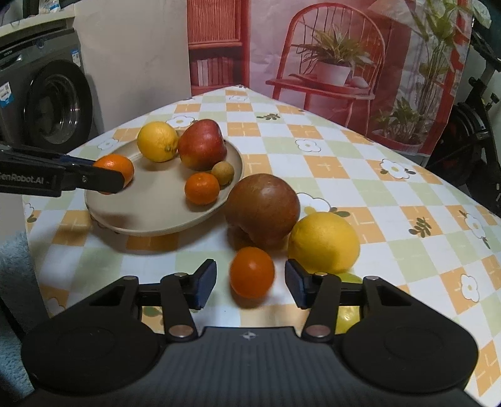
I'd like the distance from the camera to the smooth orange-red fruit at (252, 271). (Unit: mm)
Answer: 136 mm
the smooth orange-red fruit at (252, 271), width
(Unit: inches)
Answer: 1.2 in
